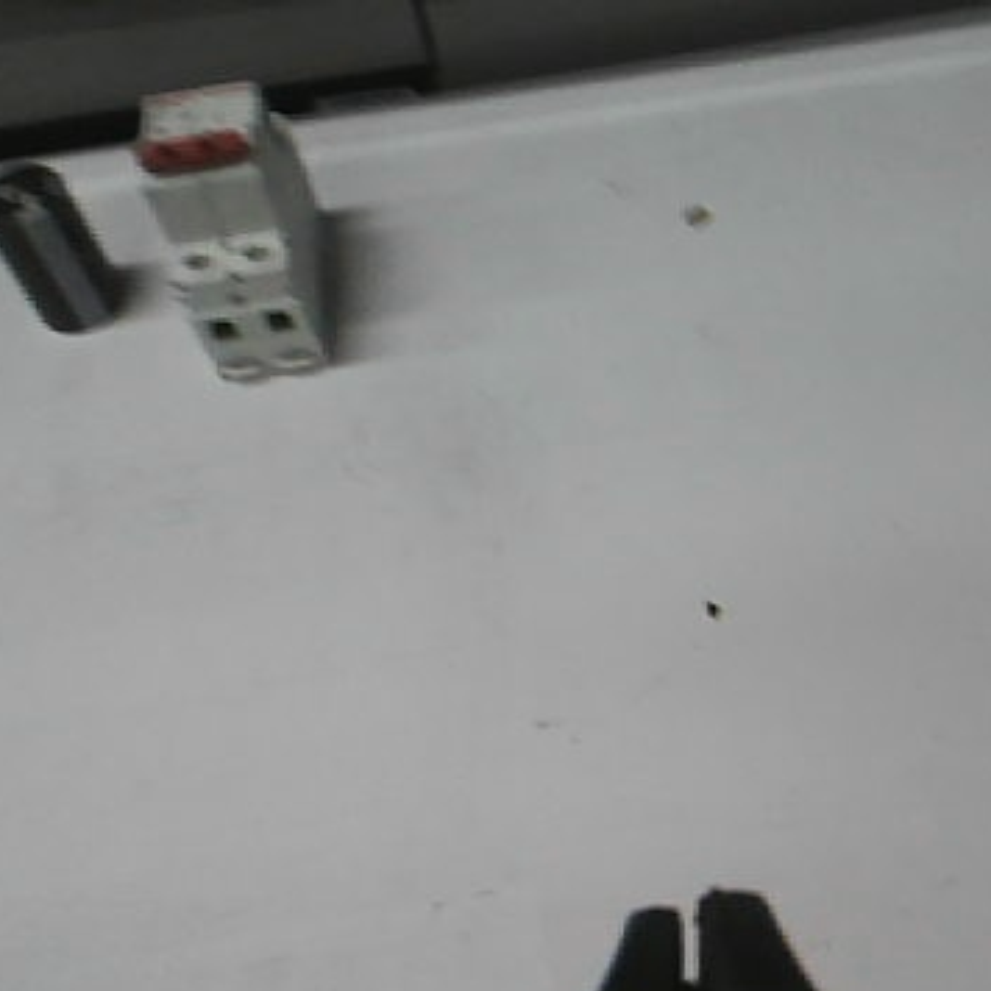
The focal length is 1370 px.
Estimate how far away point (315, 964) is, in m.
0.333
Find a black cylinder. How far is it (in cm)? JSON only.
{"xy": [20, 207], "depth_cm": 43.5}
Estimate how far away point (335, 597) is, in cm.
39.8
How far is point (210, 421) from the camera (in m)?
0.442
